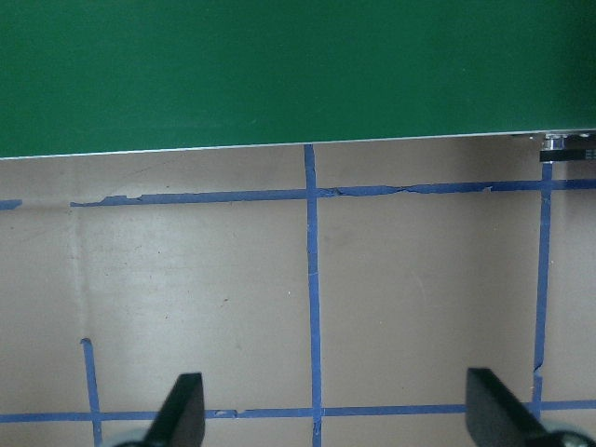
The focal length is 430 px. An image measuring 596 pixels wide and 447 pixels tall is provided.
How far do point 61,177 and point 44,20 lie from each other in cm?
15.3

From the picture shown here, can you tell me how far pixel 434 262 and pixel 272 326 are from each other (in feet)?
0.601

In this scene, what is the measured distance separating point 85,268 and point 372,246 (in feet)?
0.998

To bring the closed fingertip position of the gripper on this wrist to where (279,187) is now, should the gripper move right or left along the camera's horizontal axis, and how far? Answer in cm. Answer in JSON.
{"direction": "left", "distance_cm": 3.2}

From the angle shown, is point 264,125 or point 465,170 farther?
point 465,170

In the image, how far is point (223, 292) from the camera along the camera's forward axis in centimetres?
45.9

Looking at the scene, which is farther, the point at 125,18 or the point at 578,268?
the point at 578,268

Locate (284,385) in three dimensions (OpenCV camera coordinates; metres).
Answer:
(-0.017, 0.176, 0.472)

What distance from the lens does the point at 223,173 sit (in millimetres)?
441

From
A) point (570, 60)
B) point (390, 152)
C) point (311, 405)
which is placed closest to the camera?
point (570, 60)

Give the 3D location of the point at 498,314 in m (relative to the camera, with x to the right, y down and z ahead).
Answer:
(0.209, 0.095, 0.455)

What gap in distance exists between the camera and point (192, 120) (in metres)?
0.366

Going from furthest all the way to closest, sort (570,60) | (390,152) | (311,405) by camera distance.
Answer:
(311,405), (390,152), (570,60)

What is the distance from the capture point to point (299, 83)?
35.9 cm

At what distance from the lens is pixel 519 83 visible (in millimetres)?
354

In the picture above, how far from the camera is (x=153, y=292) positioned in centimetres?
46.1

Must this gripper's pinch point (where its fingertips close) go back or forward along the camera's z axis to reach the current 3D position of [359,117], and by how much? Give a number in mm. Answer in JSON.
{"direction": "forward", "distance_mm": 201}

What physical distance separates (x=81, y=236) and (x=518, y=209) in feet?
1.482

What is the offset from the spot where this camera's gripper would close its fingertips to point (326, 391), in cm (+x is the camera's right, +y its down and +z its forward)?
(1.7, 12.5, 31.2)

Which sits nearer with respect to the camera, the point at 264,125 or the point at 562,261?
the point at 264,125

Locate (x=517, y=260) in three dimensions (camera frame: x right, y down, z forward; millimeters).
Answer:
(224, 38, 447)

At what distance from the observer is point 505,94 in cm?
35.5

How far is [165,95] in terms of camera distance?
1.192ft

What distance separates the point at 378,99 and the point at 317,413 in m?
0.337

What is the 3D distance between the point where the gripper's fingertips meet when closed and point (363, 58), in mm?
278

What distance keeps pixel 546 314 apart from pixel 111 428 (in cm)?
49.0

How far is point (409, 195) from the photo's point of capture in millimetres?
440
